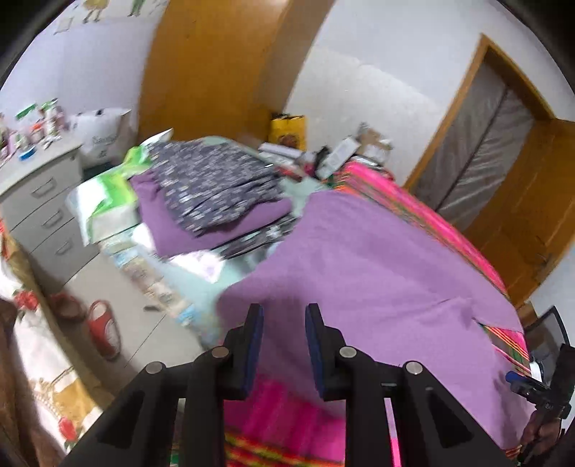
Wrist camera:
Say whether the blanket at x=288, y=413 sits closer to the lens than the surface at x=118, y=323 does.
yes
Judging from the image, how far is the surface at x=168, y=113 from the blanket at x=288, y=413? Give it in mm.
The distance is about 1317 millimeters.
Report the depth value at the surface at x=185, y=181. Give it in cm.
The camera is 31.2 centimeters from the surface at x=185, y=181.
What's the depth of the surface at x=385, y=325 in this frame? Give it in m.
About 0.189 meters.
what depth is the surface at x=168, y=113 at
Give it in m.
The depth is 0.892 meters.
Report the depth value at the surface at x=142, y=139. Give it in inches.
That's 42.4 inches.
